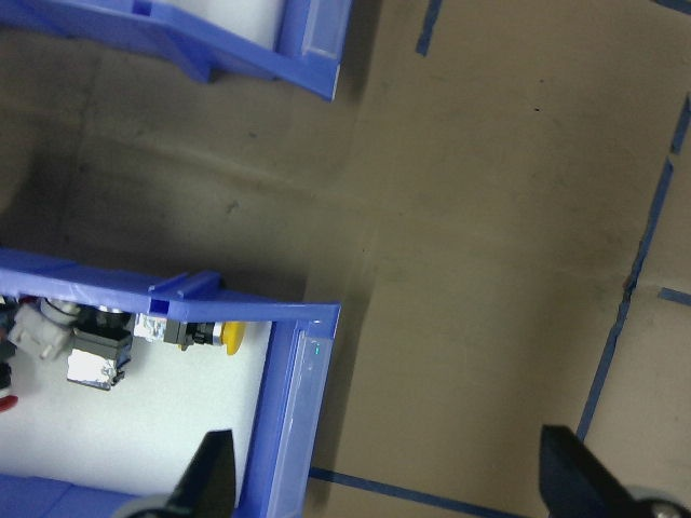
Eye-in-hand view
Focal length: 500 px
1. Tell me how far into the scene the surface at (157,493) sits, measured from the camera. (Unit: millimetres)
Around 434 mm.
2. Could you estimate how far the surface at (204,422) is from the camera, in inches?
Depth: 17.0 in.
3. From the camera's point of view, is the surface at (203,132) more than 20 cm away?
yes
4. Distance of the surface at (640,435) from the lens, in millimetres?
The camera is 466 mm from the surface at (640,435).
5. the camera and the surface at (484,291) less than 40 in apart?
yes
